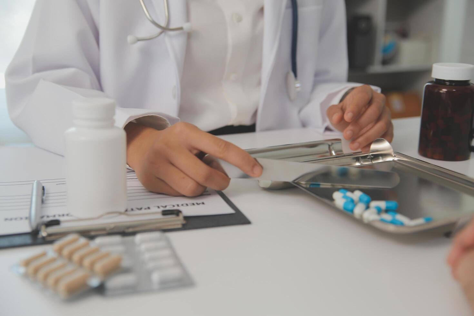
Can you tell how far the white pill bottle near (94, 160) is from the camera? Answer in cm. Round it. 53 cm
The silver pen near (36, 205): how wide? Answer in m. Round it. 0.01 m
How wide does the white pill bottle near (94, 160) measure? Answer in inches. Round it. 2 in
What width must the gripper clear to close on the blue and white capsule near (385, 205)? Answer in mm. 8 mm
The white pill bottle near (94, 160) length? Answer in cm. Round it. 9 cm
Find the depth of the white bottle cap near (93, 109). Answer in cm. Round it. 52 cm
